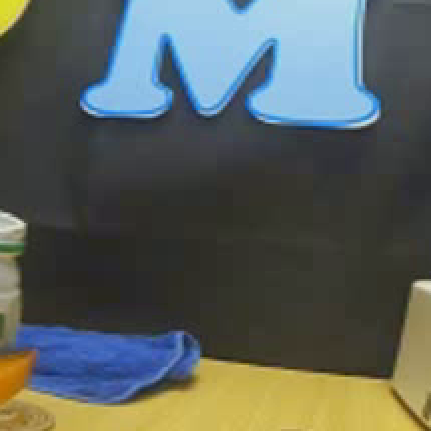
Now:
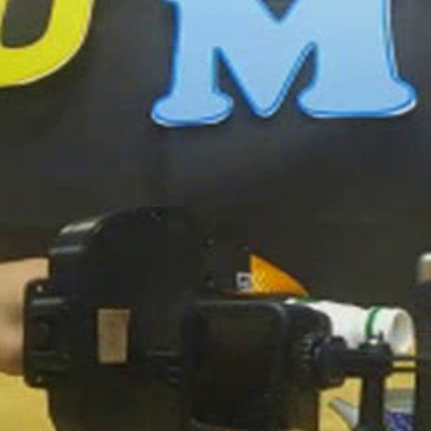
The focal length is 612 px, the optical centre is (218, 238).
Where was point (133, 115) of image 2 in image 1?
[62, 101]
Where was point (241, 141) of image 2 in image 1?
[176, 141]
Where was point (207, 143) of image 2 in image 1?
[138, 139]
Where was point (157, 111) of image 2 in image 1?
[88, 99]
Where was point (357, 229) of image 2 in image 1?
[293, 251]
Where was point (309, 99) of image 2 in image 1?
[259, 101]
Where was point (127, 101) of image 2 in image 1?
[58, 85]
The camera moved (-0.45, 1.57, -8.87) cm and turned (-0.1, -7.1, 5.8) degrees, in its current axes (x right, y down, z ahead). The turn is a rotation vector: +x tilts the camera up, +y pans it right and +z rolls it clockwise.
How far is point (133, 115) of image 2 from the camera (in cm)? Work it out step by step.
In image 1: (62, 101)
Lens distortion: too large to triangulate
Depth ~ 83.9 cm
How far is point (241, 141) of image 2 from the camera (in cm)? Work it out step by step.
In image 1: (176, 141)
Lens distortion: too large to triangulate
Depth ~ 80.3 cm
